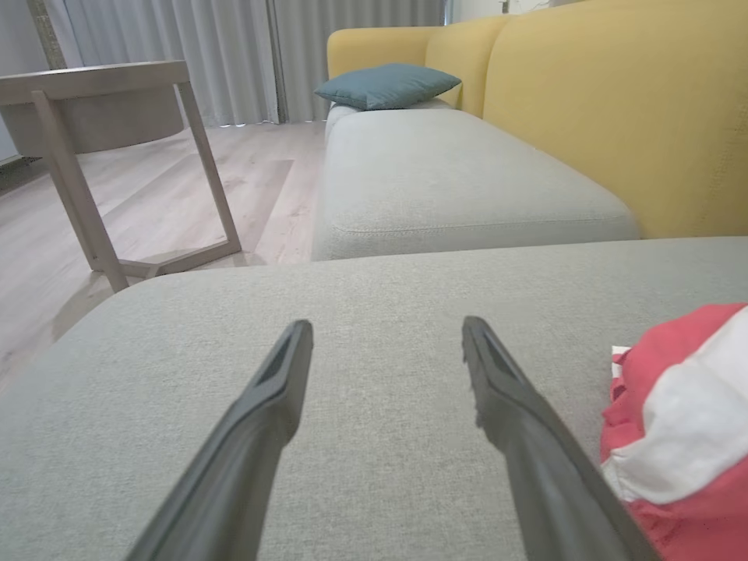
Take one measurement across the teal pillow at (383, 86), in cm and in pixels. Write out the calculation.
Real size: about 62.9 cm
Endpoints: (317, 89), (459, 83)
Apparent size = sqrt((459 - 317)^2 + (89 - 83)^2) = 142 px
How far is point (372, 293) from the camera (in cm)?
36.9
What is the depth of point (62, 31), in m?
2.77
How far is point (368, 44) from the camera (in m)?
2.44
